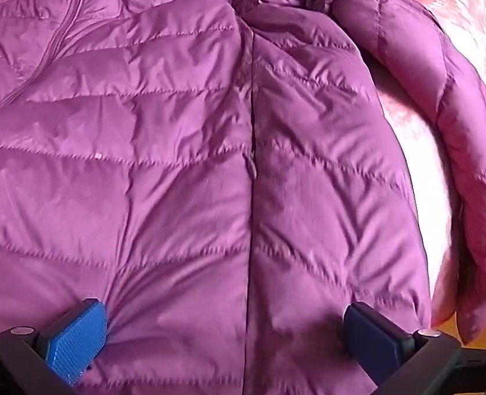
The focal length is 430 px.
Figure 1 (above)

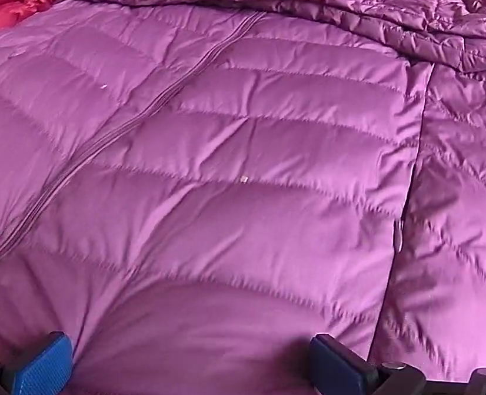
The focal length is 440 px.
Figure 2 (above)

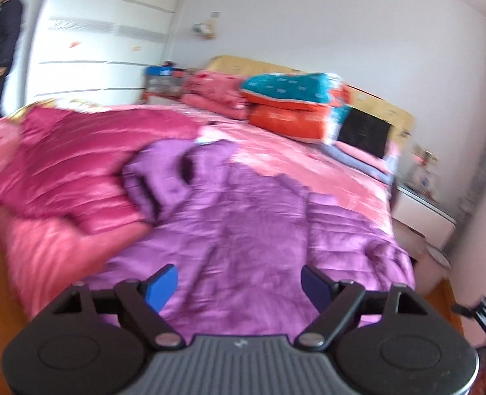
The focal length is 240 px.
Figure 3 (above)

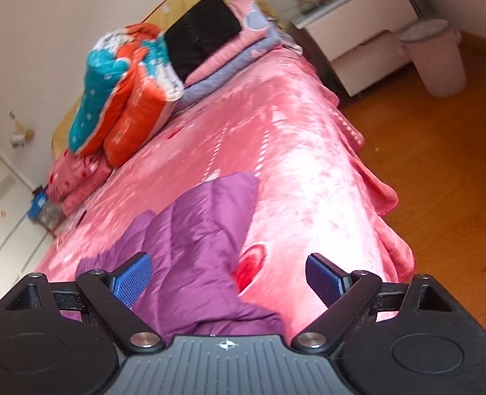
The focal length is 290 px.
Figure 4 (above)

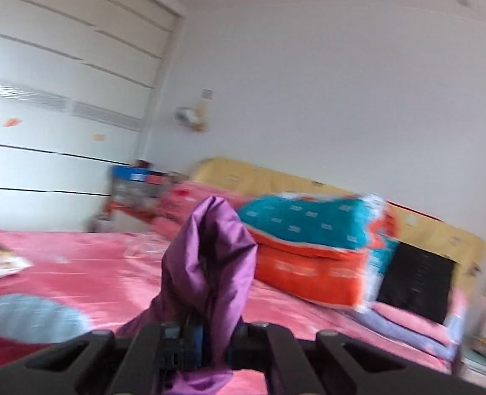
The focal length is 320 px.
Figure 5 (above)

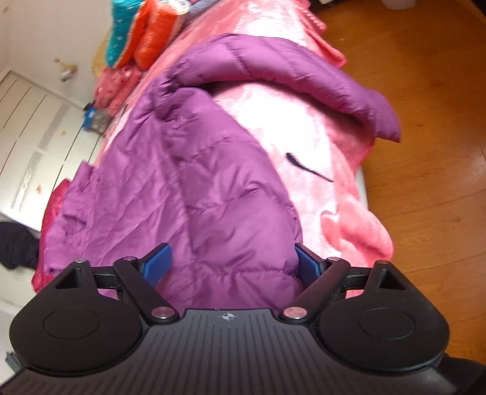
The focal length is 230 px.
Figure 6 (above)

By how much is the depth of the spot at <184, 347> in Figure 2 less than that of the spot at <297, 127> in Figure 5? 176.8 cm.
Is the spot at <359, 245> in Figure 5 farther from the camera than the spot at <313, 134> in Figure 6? Yes.
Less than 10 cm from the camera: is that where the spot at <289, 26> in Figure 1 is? No.
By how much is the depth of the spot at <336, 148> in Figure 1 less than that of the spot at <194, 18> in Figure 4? 87.3 cm.
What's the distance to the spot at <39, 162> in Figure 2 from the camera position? 24.9 cm.
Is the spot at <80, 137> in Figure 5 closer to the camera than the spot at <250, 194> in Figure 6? No.
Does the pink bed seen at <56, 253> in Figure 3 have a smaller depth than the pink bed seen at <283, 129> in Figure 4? Yes.
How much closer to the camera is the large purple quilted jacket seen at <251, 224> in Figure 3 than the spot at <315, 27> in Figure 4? 52.8 cm.
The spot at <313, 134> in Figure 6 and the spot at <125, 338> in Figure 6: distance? 22.4 cm.
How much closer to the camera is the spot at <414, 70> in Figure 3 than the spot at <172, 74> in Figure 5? 118.9 cm.
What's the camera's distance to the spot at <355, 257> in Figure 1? 16.3 cm.
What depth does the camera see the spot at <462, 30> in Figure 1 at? 42.5 cm.
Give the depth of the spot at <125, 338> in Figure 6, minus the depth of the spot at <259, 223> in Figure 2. -16.2 cm.
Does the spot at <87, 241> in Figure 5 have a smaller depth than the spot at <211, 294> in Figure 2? No.
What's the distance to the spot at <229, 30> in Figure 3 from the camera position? 205.5 cm.
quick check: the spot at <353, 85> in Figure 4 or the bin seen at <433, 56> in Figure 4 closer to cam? The bin seen at <433, 56> in Figure 4.
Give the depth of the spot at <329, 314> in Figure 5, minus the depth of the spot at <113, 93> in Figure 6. -24.6 cm.
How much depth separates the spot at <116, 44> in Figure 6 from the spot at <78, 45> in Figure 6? 45.8 cm.
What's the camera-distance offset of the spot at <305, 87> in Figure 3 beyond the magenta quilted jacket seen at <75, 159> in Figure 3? 94.0 cm.
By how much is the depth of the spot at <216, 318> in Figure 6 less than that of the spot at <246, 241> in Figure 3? 33.2 cm.
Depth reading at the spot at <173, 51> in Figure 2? 36.7 cm.
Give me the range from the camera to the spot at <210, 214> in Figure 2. 21.3 cm.
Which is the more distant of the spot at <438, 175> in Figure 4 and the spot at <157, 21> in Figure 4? The spot at <157, 21> in Figure 4.
